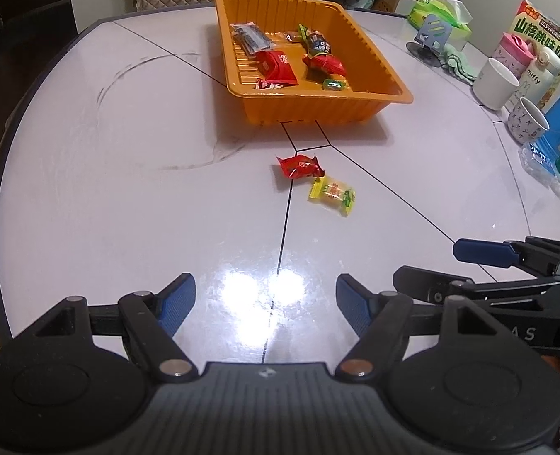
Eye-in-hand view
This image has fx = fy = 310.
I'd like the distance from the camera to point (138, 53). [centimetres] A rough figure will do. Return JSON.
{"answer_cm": 37}

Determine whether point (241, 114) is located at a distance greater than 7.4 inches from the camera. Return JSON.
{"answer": true}

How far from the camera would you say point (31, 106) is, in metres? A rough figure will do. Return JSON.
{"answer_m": 0.29}

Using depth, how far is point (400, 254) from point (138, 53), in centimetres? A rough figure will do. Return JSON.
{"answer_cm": 44}

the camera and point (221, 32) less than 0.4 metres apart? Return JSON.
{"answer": true}

